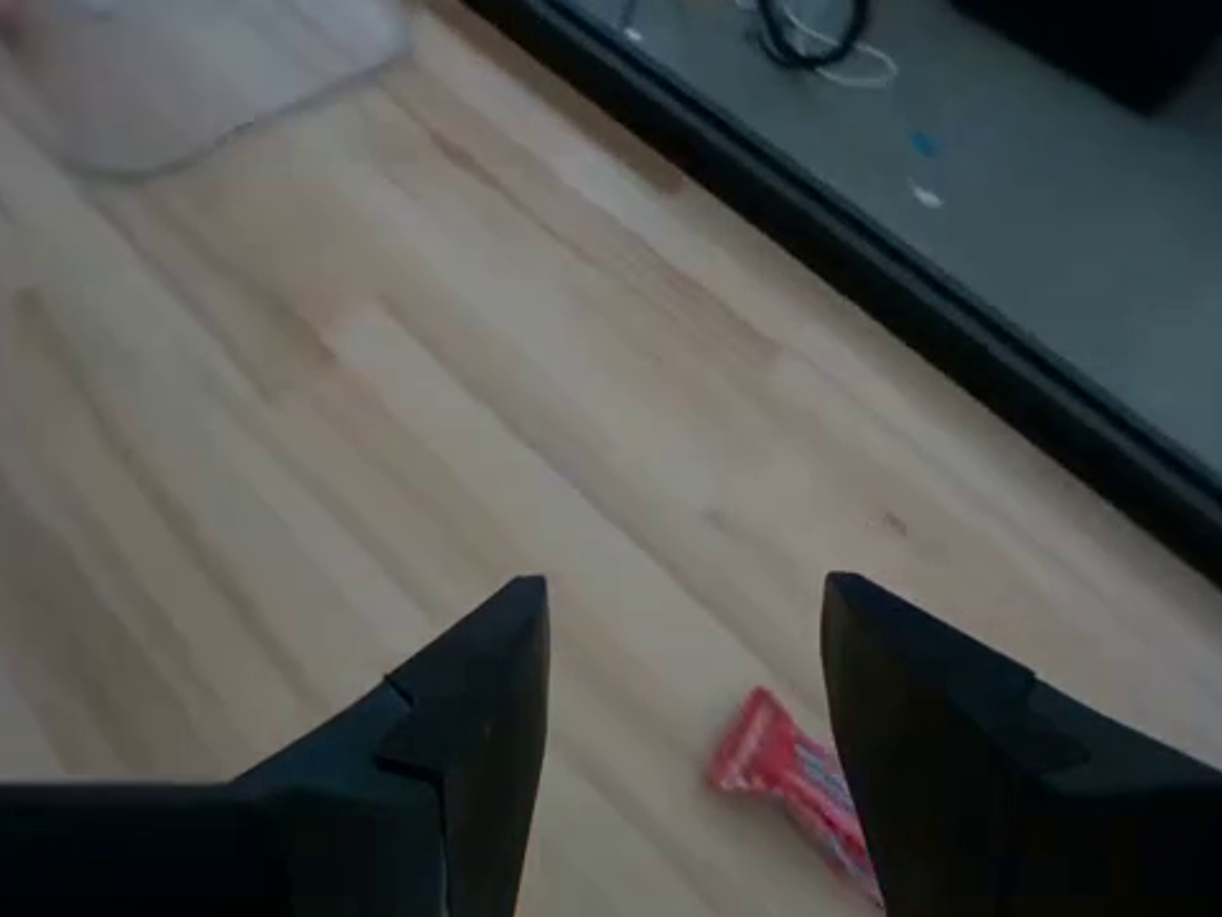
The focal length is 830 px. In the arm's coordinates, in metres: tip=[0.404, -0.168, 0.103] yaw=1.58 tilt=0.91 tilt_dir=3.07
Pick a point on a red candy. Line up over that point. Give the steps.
Red candy: at (770, 762)
Going straight down, the gripper lands at: (581, 772)
Error right in the picture: about 0.048 m
Error up in the picture: about 0.003 m
Picture right, in the arm's axes = (cos(yaw), sin(yaw)) = (cos(1.58), sin(1.58)) = (-0.009, 1.000)
Picture up, in the arm's axes = (-sin(yaw), cos(yaw)) = (-1.000, -0.009)
Move = error right * picture right + error up * picture up = 0.048 * (-0.009, 1.000) + 0.003 * (-1.000, -0.009) = (-0.003, 0.048) m
Goal = tip + move = (0.404, -0.168) + (-0.003, 0.048) = (0.401, -0.120) m
Distance to move = sqrt((-0.003)^2 + 0.048^2) = 0.048 m
Lined up before the move (within 0.02 m)? 0.048 >= 0.02, so no
